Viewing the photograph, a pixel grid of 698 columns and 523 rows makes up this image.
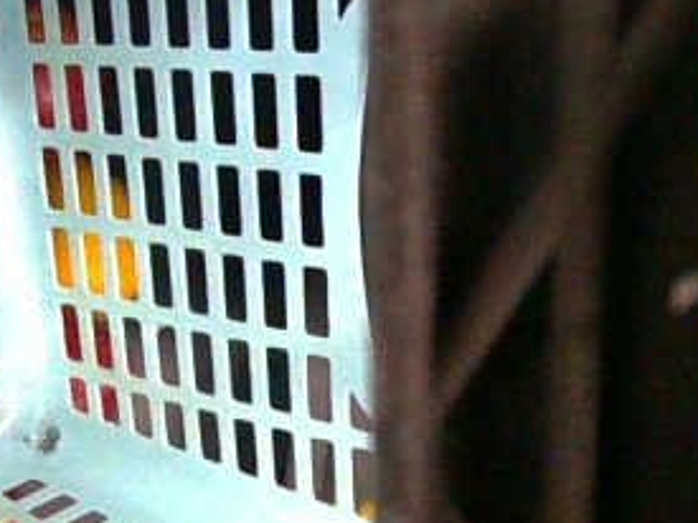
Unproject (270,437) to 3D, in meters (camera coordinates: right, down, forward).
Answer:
(-0.024, 0.055, 0.317)

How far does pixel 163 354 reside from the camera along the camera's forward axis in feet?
1.111

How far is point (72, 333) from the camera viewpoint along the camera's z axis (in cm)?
36.5

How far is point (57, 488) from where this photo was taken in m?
0.354

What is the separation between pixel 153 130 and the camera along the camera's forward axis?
0.320m

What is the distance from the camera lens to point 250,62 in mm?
284

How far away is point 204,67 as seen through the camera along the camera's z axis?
0.294 meters

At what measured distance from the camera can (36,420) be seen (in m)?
0.370

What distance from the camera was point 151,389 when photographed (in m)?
0.349

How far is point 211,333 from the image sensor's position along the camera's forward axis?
0.322 meters
